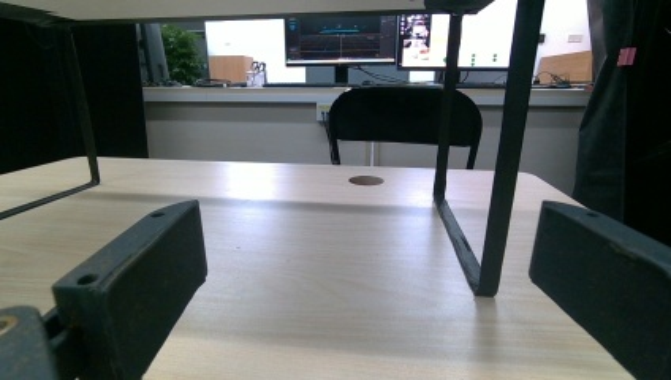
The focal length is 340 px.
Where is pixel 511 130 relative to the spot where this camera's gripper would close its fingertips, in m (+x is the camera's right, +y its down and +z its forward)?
(0.096, -0.044, 0.090)

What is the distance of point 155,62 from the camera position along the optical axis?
209.0 cm

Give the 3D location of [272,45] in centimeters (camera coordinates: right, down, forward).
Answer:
(-72.8, -174.3, 411.0)

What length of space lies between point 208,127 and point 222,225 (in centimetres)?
146.3

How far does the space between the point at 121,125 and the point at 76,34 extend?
367 mm

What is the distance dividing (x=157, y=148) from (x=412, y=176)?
5.226 ft

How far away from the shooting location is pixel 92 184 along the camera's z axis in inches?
18.98

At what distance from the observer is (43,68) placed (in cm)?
134.9

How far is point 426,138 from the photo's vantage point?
0.99 metres

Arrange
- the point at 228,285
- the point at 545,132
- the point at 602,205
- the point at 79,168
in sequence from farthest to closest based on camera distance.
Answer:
the point at 545,132 > the point at 602,205 > the point at 79,168 > the point at 228,285

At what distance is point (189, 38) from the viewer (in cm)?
420.4

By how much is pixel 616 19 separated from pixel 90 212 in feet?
4.81

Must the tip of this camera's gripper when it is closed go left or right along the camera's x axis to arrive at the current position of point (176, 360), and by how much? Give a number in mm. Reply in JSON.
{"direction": "left", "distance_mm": 91}

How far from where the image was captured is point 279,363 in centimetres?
17.8

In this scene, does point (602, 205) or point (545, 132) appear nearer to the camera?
point (602, 205)

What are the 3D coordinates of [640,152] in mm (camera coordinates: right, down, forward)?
(1037, -128, 1155)

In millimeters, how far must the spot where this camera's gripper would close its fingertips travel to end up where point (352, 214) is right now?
276

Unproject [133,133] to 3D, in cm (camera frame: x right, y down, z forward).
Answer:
(-83.6, -23.7, 142.8)

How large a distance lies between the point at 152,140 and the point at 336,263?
69.09 inches

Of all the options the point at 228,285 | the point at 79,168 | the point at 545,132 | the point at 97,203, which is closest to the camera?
the point at 228,285

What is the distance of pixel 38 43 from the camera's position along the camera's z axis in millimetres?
1308

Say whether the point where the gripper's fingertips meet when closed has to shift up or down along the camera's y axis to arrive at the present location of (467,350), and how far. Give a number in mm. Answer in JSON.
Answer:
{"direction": "down", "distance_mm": 79}

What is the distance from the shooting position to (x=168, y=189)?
0.47m

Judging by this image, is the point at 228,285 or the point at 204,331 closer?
the point at 204,331

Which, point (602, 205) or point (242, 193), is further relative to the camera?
point (602, 205)

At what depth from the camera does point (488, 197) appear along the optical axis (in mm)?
447

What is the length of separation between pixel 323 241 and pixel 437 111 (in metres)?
0.74
